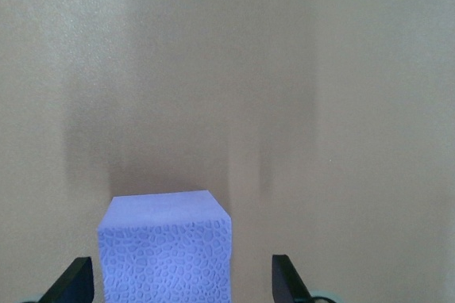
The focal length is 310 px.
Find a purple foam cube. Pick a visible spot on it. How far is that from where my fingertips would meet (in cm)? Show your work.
Where the fingertips would meet: at (182, 261), depth ≈ 16.4 cm
Purple foam cube: at (164, 243), depth ≈ 13.6 cm
Forward = object depth − fingertip depth = 13.6 − 16.4 = -2.8 cm
Right of the fingertips ≈ -0.6 cm
Down from the fingertips ≈ -1.8 cm
Distance = √(forward² + right² + down²) = √((-2.8)² + (-0.6)² + (-1.8)²) = 3.4 cm
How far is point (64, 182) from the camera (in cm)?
18.5
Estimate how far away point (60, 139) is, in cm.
18.3
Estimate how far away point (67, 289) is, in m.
0.12
